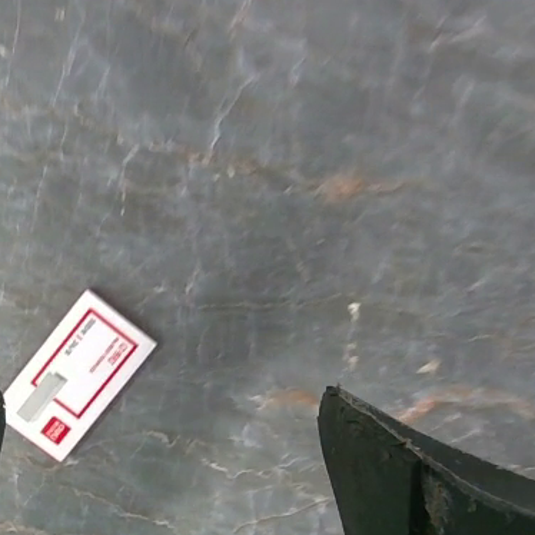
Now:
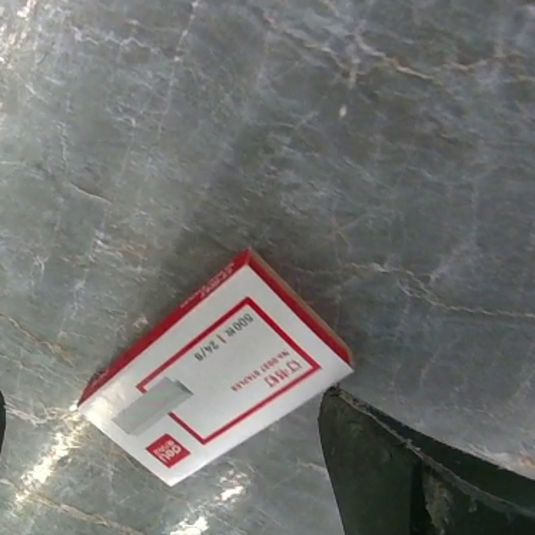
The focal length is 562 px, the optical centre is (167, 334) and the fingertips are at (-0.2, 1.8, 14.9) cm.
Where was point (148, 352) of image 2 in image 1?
[35, 357]
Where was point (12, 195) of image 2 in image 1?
out of view
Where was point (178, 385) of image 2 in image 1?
[57, 376]
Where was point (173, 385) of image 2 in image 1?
[54, 376]
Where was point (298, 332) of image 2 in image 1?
[122, 325]
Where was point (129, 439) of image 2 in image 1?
[29, 427]
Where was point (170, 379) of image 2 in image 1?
[52, 372]
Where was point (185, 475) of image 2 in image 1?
[69, 449]
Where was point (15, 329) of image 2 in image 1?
out of view
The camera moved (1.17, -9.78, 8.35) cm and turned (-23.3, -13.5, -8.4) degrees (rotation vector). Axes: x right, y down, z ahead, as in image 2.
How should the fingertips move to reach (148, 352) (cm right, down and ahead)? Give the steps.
Same point in image 1: (35, 357)
Lens distortion: small
With the camera's turn undone = (35, 357) rotated by (23.3, 13.5, 8.4) degrees = (182, 110)
Shift in y = 110 - 352 = -242 px
Pixels from centre = 110 - 334 = -224 px
Depth = (focal length * move down - pixels from centre * move ahead) / shift = (562 * (-9.78) - (-224) * 8.35) / (-242) = (-5496.36 - (-1870.4)) / (-242) = -3625.96 / (-242) = 15.0 cm
Right of the camera = (x - centre x) * depth / focal length = (148 - 167) * 15.0 / 562 = -0.5 cm
Down from the camera = (y - centre y) * depth / focal length = (352 - 334) * 15.0 / 562 = 0.5 cm
From the fingertips = (right, down, depth) - fingertips = (-0.5, 0.5, 15.0) - (-0.2, 1.8, 14.9) = (-0.3, -1.3, 0.1) cm
Between the fingers? maybe
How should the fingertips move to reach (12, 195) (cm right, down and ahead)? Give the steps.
Same point in image 1: out of view, so can't triangulate
Estimated depth: about 14.5 cm
Right of the camera = (x - centre x) * depth / focal length = (12 - 167) * 14.5 / 562 = -4.0 cm
Down from the camera = (y - centre y) * depth / focal length = (195 - 334) * 14.5 / 562 = -3.6 cm
From the fingertips = (right, down, depth) - fingertips = (-4.0, -3.6, 14.5) - (-0.2, 1.8, 14.9) = (-3.8, -5.4, -0.4) cm
Between the fingers? no
